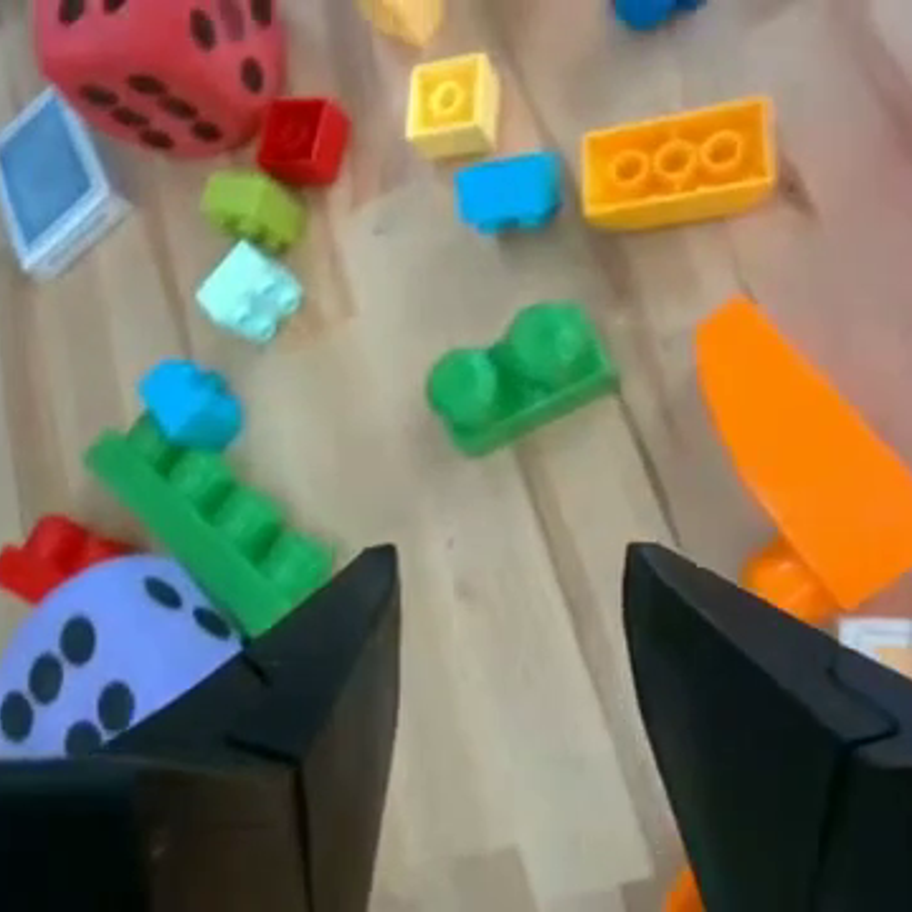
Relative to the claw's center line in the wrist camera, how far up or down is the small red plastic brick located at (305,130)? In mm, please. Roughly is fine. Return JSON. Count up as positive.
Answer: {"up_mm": 63}
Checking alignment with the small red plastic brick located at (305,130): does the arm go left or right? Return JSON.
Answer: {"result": "left"}
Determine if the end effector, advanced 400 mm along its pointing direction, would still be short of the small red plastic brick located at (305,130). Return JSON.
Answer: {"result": false}
